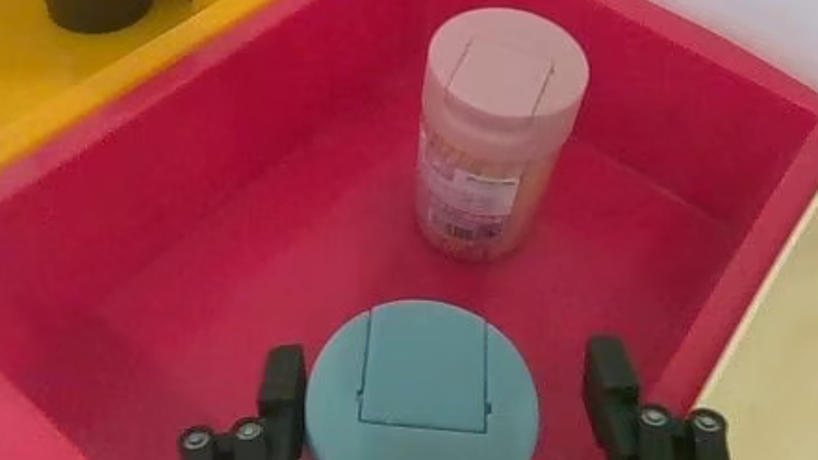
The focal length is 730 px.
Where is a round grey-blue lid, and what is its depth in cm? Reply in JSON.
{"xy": [420, 394], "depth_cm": 15.3}
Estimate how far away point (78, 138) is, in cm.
20.7
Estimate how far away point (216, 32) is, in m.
0.238
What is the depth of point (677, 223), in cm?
29.1
